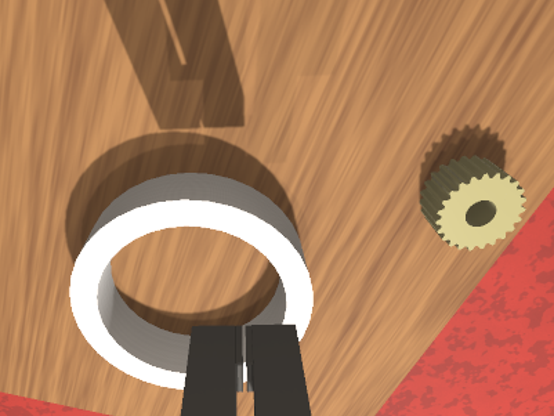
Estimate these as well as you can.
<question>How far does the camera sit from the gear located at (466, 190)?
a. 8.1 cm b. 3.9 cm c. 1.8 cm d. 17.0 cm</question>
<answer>d. 17.0 cm</answer>
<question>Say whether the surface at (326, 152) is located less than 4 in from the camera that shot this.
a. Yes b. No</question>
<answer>b. No</answer>
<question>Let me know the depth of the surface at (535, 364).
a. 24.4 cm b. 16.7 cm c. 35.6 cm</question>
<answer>a. 24.4 cm</answer>
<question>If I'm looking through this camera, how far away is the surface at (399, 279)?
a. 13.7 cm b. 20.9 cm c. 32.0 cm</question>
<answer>b. 20.9 cm</answer>
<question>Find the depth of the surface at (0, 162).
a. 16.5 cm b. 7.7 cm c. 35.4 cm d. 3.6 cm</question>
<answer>a. 16.5 cm</answer>
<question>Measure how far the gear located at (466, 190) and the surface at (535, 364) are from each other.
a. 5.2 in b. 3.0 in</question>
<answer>a. 5.2 in</answer>
